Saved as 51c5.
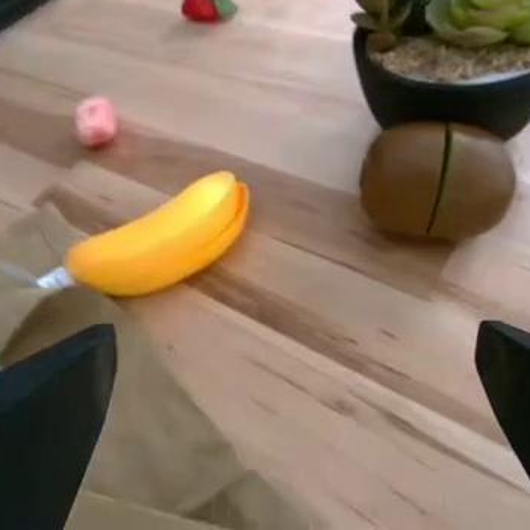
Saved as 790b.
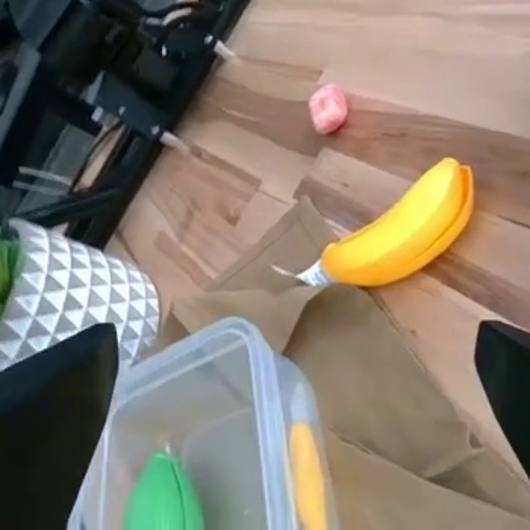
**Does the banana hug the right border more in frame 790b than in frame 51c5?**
Yes

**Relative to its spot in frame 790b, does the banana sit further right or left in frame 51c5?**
Left

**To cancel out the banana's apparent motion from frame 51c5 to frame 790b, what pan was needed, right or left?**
Right

